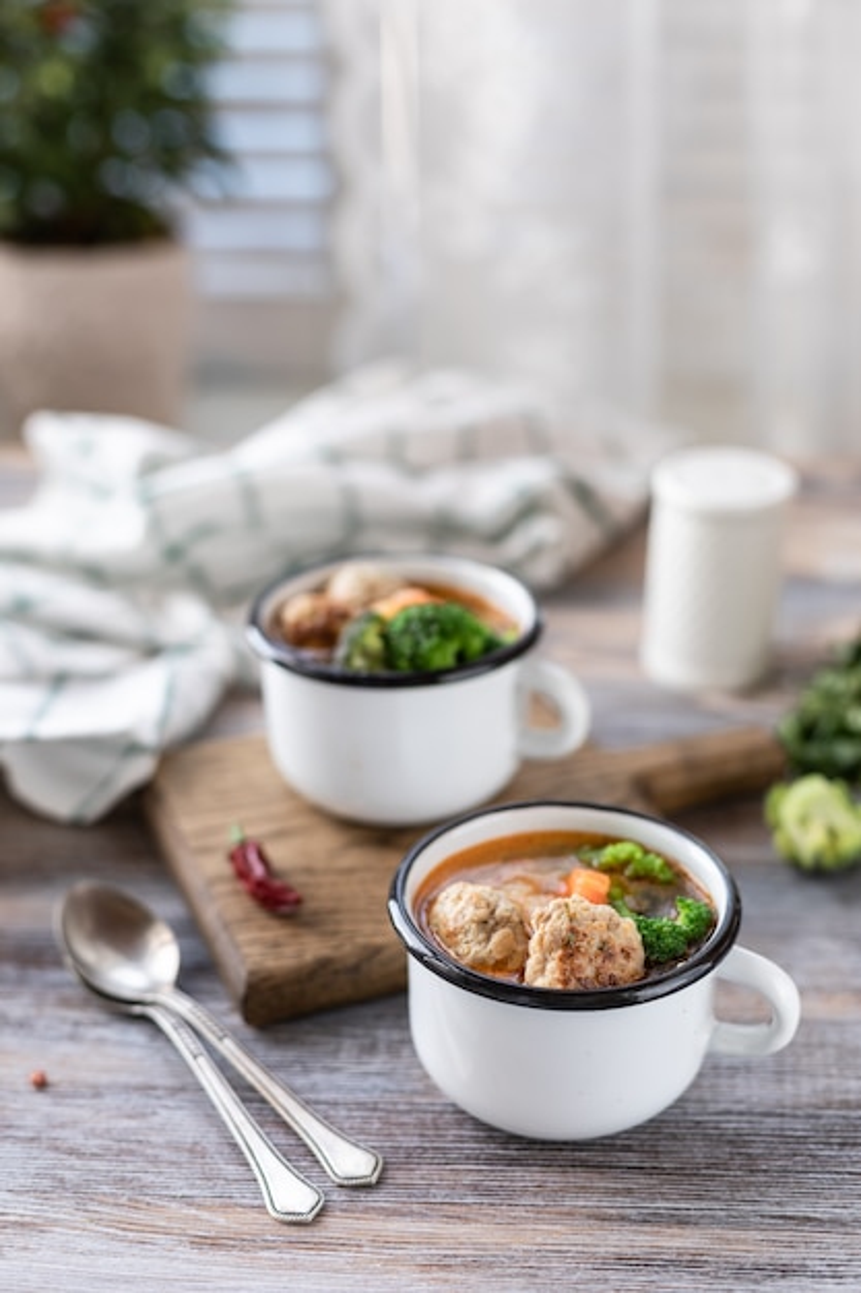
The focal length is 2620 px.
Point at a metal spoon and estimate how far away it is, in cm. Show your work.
Location: (228, 1106)
Edge pixels: (62, 911), (314, 1213)
Size in pixels = √((314 − 62)² + (1213 − 911)²) = 393 px
True size ≈ 11.8 cm
Distance from the camera = focal length × true size ÷ size in pixels = 2620 × 11.8 ÷ 393 = 78.7 cm
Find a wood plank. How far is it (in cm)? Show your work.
Location: (368, 858)
Edge pixels: (188, 901), (777, 752)
Size in pixels = √((777 − 188)² + (901 − 752)²) = 608 px
True size ≈ 21.6 cm
Distance from the camera = focal length × true size ÷ size in pixels = 2620 × 21.6 ÷ 608 = 93.1 cm
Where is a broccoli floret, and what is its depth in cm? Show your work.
Location: (436, 637)
Edge pixels: (387, 641), (500, 639)
Size in pixels = √((500 − 387)² + (641 − 639)²) = 113 px
True size ≈ 4.0 cm
Distance from the camera = focal length × true size ÷ size in pixels = 2620 × 4.0 ÷ 113 = 92.7 cm
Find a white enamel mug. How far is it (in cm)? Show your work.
Location: (579, 1029)
Edge pixels: (409, 992), (798, 1008)
Size in pixels = √((798 − 409)² + (1008 − 992)²) = 389 px
True size ≈ 11.5 cm
Distance from the camera = focal length × true size ÷ size in pixels = 2620 × 11.5 ÷ 389 = 77.5 cm
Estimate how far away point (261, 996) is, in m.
0.855
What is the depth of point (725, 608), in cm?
105.2
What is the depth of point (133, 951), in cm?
88.8
